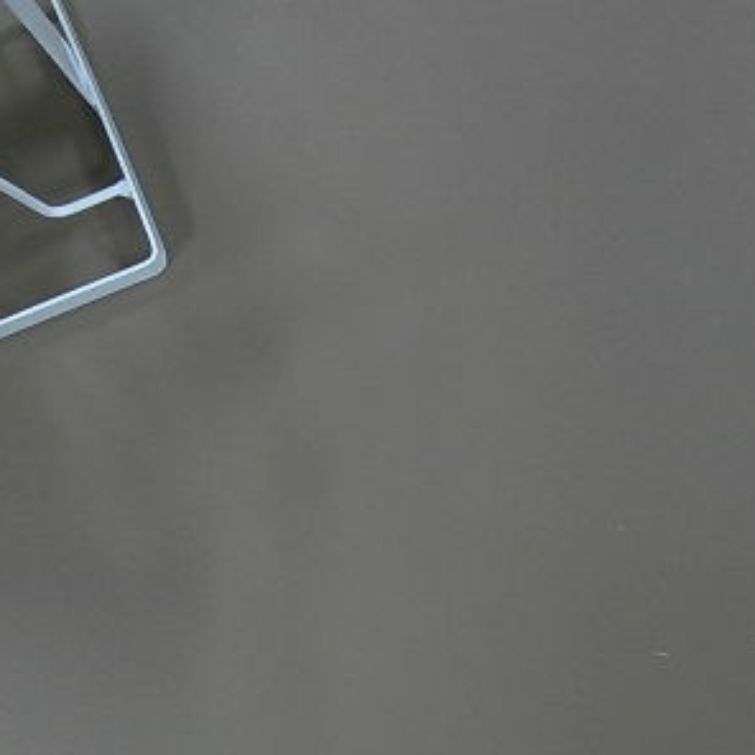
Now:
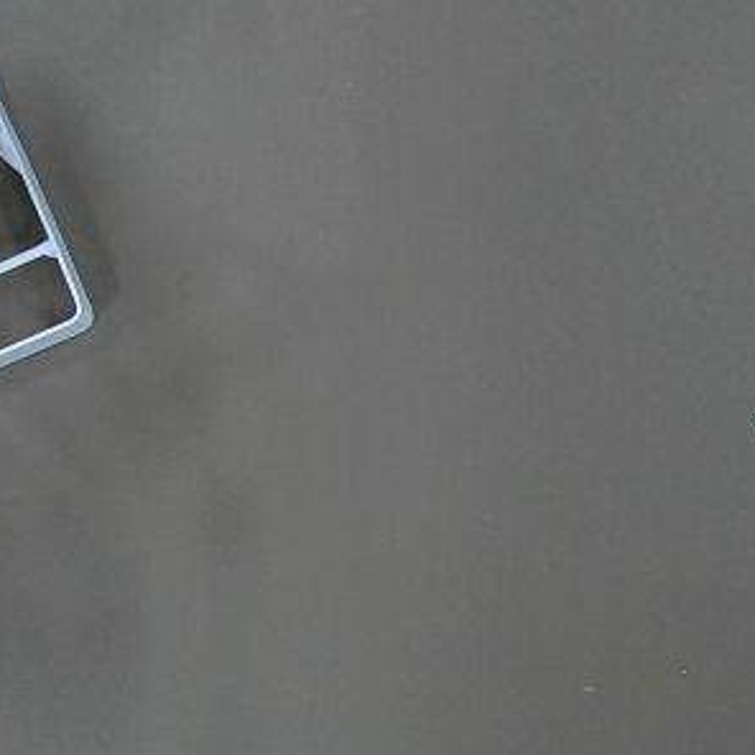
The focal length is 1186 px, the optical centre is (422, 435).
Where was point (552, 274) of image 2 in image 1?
[636, 229]
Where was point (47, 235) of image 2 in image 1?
[123, 175]
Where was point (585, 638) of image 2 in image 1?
[660, 602]
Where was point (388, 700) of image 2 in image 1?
[458, 658]
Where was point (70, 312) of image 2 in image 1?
[143, 254]
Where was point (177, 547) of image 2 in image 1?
[246, 496]
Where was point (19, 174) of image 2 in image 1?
[95, 111]
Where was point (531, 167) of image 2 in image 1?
[618, 118]
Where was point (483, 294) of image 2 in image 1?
[565, 248]
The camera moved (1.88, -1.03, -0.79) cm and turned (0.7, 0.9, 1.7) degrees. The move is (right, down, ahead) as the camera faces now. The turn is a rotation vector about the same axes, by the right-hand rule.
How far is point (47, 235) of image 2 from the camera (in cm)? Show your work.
In image 1: (123, 175)
Lens distortion: small
With the camera's turn undone = (123, 175) rotated by (-0.7, -0.9, -1.7) degrees = (97, 198)
Parallax in x = 97 - 47 = 50 px
Pixels from centre = 97 - 422 = -325 px
Depth = (focal length × move right - pixels from centre × move ahead) / parallax = (1186 × 1.88 - (-325) × (-0.79)) / 50 = (2229.68 - 256.75) / 50 = 1972.93 / 50 = 39.5 cm
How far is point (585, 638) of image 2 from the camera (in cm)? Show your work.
In image 1: (660, 602)
Lens distortion: small
With the camera's turn undone = (660, 602) rotated by (-0.7, -0.9, -1.7) degrees = (646, 609)
Parallax in x = 646 - 585 = 61 px
Pixels from centre = 646 - 422 = 224 px
Depth = (focal length × move right - pixels from centre × move ahead) / parallax = (1186 × 1.88 - 224 × (-0.79)) / 61 = (2229.68 - (-176.96)) / 61 = 2406.64 / 61 = 39.5 cm
